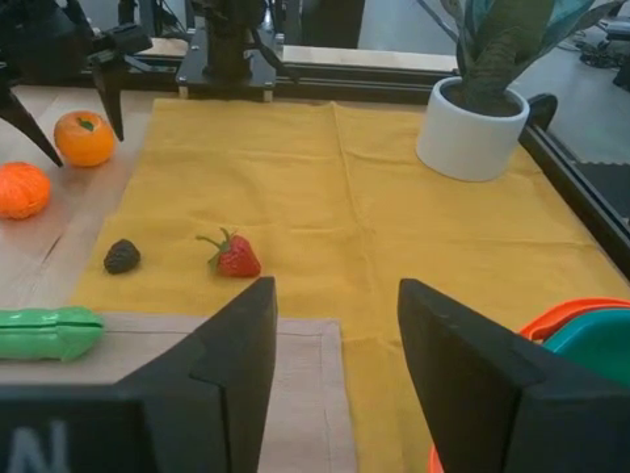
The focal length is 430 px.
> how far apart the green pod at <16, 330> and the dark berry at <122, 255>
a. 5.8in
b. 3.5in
b
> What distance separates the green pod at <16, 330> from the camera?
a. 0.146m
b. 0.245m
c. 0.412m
b
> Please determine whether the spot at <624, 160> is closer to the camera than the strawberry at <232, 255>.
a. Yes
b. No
b
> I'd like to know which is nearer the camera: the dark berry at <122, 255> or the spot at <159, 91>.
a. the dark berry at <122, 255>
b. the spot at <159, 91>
a
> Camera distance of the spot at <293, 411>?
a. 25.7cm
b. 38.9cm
a
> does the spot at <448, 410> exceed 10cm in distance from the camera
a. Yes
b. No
b
